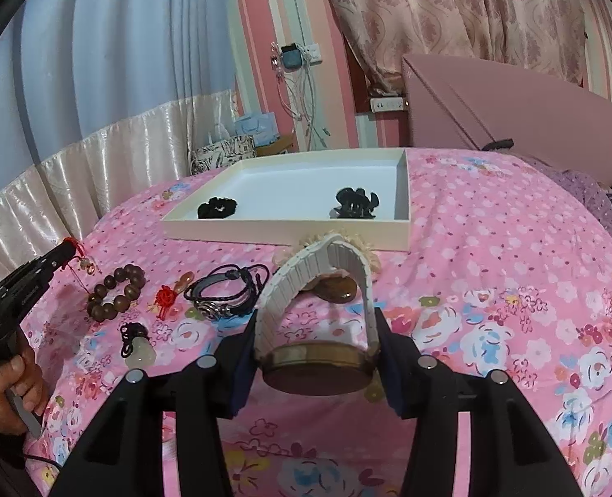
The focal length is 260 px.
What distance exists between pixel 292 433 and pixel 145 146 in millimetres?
830

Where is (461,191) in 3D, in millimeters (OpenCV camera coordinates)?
(203, -75, 284)

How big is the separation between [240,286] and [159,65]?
772mm

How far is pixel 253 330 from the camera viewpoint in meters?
0.097

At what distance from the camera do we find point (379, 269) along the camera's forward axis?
20.9 centimetres

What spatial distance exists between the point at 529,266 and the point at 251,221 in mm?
285

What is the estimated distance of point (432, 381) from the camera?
6.1 cm

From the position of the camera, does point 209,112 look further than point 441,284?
Yes

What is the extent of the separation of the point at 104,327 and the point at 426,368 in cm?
30.4

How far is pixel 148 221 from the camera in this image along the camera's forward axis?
16.14 inches

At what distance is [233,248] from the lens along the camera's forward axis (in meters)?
0.289

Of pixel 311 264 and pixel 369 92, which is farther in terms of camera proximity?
pixel 369 92

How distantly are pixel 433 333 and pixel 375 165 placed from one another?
1.091 ft

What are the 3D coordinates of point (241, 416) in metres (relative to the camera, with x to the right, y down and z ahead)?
(-0.040, 0.101, 0.126)

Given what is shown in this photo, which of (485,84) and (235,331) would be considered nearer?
(235,331)

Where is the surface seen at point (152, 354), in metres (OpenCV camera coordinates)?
(-0.130, 0.089, 0.174)

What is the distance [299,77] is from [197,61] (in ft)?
1.490

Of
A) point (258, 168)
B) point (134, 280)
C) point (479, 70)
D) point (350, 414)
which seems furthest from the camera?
point (479, 70)

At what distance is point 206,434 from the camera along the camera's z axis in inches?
1.81

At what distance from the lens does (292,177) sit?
0.438 meters

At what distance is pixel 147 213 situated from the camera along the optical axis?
436 mm

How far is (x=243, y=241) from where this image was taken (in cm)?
29.0

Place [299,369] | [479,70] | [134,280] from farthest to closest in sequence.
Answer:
1. [479,70]
2. [134,280]
3. [299,369]
